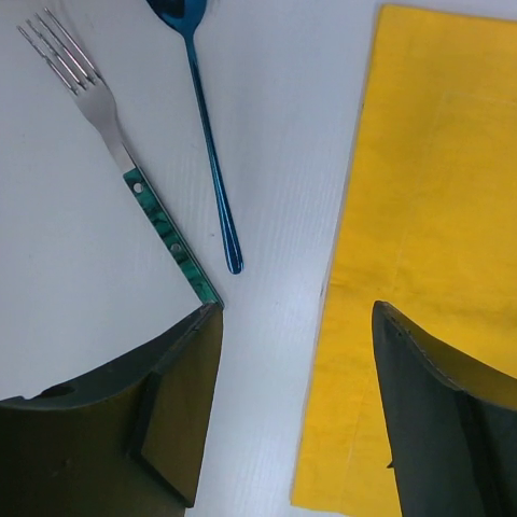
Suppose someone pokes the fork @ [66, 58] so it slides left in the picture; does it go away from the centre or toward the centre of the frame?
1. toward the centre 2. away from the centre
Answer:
2. away from the centre
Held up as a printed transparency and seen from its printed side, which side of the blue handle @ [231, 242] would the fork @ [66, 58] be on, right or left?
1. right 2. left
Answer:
2. left
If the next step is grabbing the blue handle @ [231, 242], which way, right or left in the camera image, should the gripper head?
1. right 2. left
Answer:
2. left
